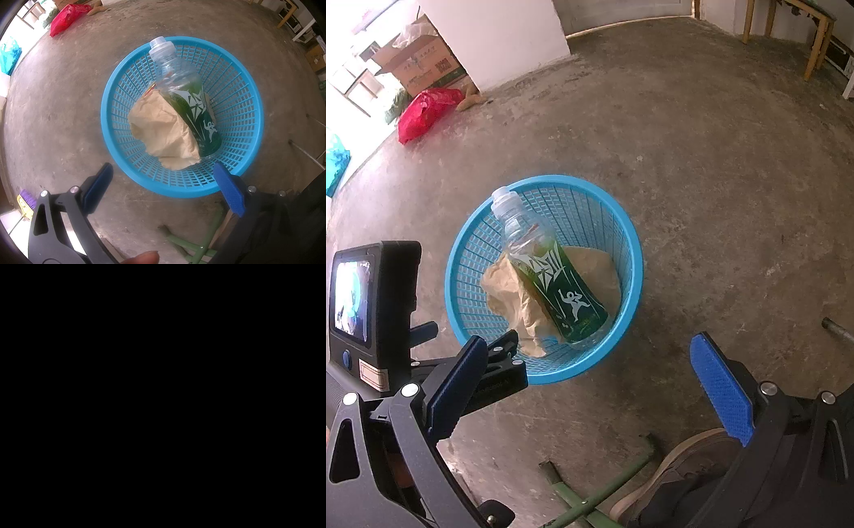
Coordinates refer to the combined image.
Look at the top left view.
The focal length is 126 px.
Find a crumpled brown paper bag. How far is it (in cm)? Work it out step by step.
Pixel: (163, 130)
Edge pixels: (136, 101), (190, 165)
Apparent size = √((190 − 136)² + (165 − 101)²) = 84 px
Real size ≈ 14.6 cm
Distance = focal length × real size ÷ apparent size = 126 × 14.6 ÷ 84 = 21.9 cm
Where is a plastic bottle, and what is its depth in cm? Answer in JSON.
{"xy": [189, 101], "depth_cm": 17.9}
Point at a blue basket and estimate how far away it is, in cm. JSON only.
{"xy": [253, 113], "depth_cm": 17.5}
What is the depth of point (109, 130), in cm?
16.3
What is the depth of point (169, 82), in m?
0.173
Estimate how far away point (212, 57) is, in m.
0.188
